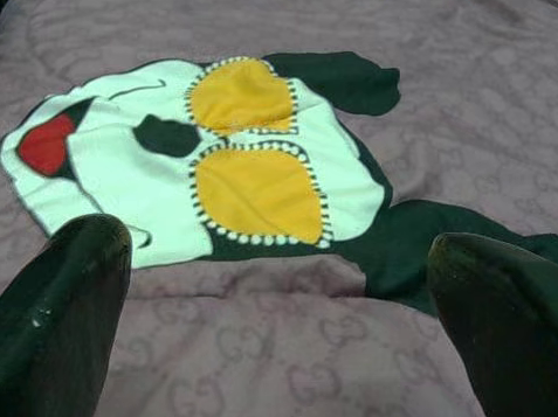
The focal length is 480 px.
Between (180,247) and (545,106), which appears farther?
(545,106)

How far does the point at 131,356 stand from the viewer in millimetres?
148

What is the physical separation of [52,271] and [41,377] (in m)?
0.017

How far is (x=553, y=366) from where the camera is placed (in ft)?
0.215

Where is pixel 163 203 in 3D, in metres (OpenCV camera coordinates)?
(-0.053, -0.002, 0.219)

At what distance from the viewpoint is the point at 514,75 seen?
16.24 inches

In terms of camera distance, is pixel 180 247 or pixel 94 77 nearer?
pixel 180 247

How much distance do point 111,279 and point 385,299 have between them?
0.130 metres

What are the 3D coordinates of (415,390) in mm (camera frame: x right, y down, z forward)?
(43, 58, 154)

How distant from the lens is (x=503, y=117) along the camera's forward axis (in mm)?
349

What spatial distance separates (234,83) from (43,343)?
10.39 inches

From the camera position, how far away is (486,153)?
29.8 cm

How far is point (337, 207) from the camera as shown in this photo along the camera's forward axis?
0.788ft

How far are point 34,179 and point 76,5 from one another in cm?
21.1

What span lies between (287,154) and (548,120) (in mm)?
217

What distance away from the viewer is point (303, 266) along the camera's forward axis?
19.2cm

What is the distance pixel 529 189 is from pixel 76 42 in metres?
0.301

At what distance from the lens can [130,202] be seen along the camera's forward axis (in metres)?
0.216

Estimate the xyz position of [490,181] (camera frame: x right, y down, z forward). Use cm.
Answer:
(12.0, -1.5, 27.8)

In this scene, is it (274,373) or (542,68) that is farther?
(542,68)

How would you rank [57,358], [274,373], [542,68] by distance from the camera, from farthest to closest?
1. [542,68]
2. [274,373]
3. [57,358]

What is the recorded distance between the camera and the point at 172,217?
213 mm

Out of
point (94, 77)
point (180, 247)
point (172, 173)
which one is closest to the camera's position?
point (180, 247)
